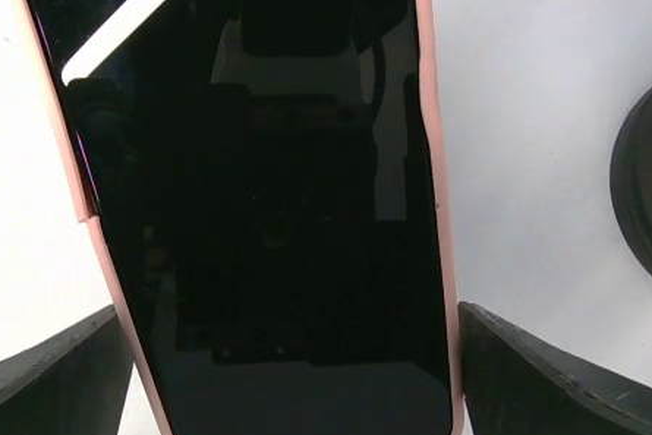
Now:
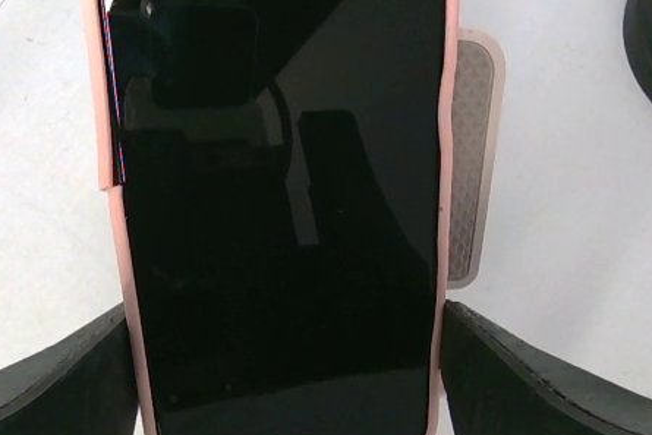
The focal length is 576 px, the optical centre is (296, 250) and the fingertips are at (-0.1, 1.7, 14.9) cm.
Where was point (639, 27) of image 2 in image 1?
[625, 156]
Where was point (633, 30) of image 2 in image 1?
[620, 156]
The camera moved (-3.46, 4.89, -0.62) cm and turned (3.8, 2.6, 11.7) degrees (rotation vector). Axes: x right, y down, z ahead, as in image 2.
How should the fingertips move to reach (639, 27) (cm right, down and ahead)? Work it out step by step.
Match in image 1: (625, 156)
Lens distortion: small
Without the rotation = (625, 156) rotated by (-3.8, -2.6, -11.7) degrees = (567, 137)
Shift in y = 137 - 27 = 110 px
Pixels from centre = 137 - 250 = -113 px
Depth = (focal length * move down - pixels from centre * move ahead) / shift = (576 * 4.89 - (-113) * (-0.62)) / 110 = (2816.64 - 70.06) / 110 = 2746.58 / 110 = 25.0 cm
Right of the camera ≈ 15.1 cm
Down from the camera ≈ -9.9 cm
From the fingertips = (right, down, depth) - fingertips = (15.1, -9.9, 25.0) - (-0.1, 1.7, 14.9) = (15.2, -11.6, 10.1) cm
Between the fingers? no
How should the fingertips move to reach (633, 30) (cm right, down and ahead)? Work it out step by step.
Match in image 1: (620, 156)
Lens distortion: small
Without the rotation = (620, 156) rotated by (-3.8, -2.6, -11.7) degrees = (562, 138)
Shift in y = 138 - 30 = 108 px
Pixels from centre = 138 - 250 = -112 px
Depth = (focal length * move down - pixels from centre * move ahead) / shift = (576 * 4.89 - (-112) * (-0.62)) / 108 = (2816.64 - 69.44) / 108 = 2747.2 / 108 = 25.4 cm
Right of the camera ≈ 15.1 cm
Down from the camera ≈ -9.9 cm
From the fingertips = (right, down, depth) - fingertips = (15.1, -9.9, 25.4) - (-0.1, 1.7, 14.9) = (15.2, -11.6, 10.5) cm
Between the fingers? no
